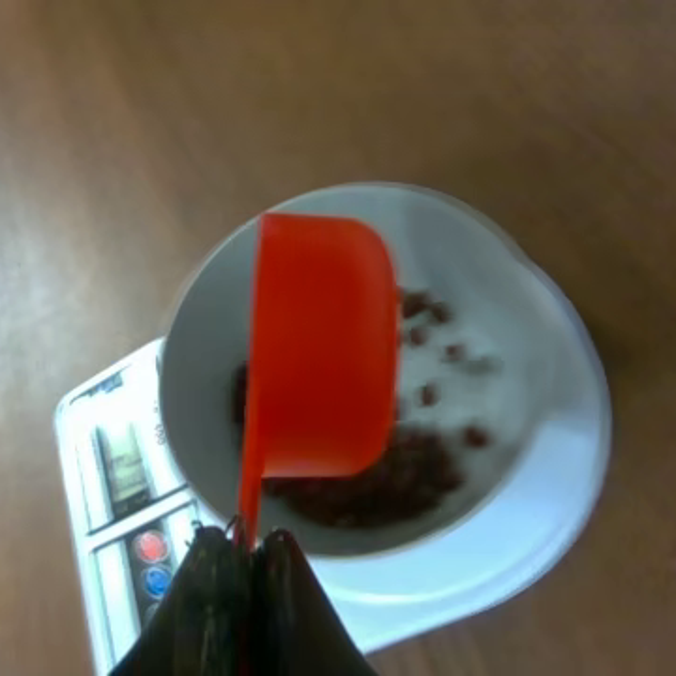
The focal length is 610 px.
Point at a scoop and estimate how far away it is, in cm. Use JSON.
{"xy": [325, 291], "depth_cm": 10.5}
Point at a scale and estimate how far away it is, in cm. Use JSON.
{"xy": [408, 590], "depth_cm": 19.6}
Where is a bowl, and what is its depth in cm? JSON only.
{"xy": [459, 261], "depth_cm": 20.3}
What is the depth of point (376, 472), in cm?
20.4
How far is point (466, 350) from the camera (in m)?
0.21
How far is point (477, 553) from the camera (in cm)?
19.3
